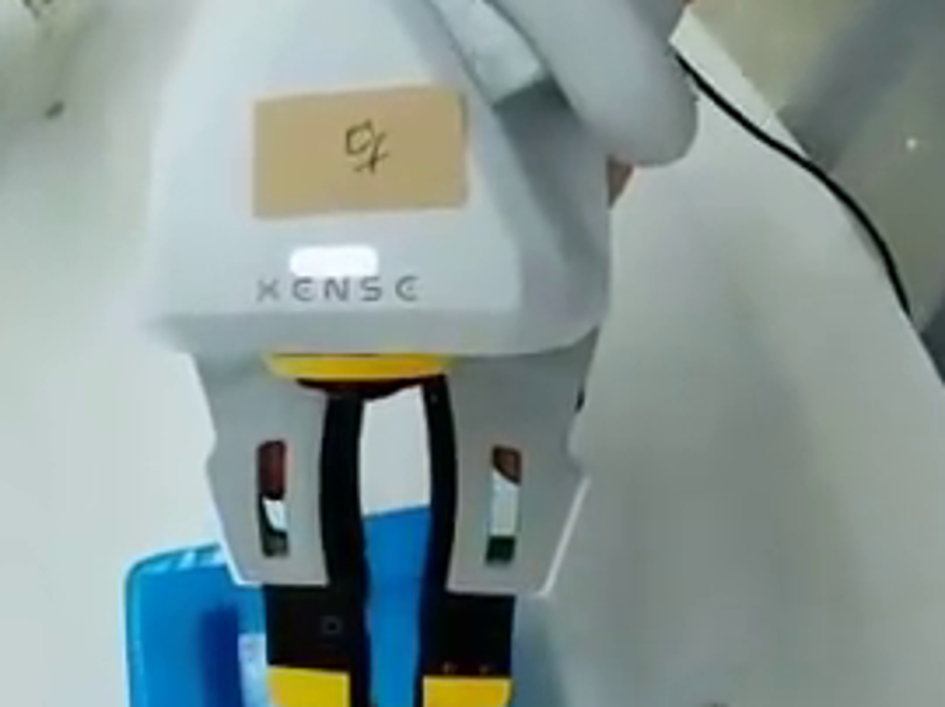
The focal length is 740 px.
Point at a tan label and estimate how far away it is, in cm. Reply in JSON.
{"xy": [344, 152], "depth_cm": 8.6}
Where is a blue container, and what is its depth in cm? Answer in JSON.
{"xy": [194, 624], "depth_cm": 27.1}
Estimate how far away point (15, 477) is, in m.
0.339
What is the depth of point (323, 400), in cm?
15.7
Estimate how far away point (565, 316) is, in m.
0.095
